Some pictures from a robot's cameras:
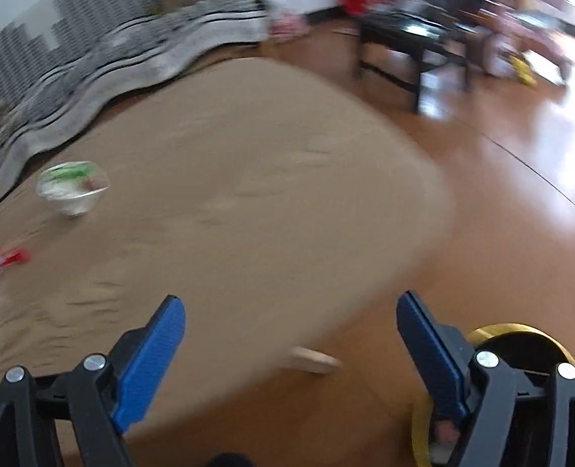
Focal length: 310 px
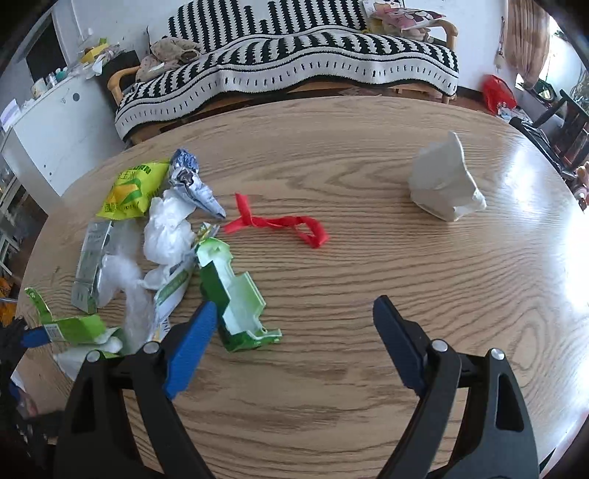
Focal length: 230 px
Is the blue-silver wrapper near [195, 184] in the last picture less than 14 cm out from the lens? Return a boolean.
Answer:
False
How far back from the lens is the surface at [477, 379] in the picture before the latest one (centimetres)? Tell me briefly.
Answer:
Close to 6.5 cm.
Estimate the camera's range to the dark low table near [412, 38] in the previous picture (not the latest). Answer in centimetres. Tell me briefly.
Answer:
Roughly 83.6 cm from the viewpoint.
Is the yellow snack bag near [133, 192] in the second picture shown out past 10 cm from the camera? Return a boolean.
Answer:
True
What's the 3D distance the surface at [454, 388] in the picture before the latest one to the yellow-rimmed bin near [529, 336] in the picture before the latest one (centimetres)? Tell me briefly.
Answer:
38.5 cm or so.
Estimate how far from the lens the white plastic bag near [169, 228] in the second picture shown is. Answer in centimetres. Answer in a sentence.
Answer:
It's roughly 15.2 cm from the lens.
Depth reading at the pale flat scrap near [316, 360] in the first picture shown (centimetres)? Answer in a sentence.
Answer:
It's about 52.8 cm away.
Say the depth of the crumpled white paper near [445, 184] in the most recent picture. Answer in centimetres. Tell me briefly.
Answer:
Maybe 12.4 cm.
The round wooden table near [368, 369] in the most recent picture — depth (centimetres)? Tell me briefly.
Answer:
Roughly 11.5 cm from the viewpoint.
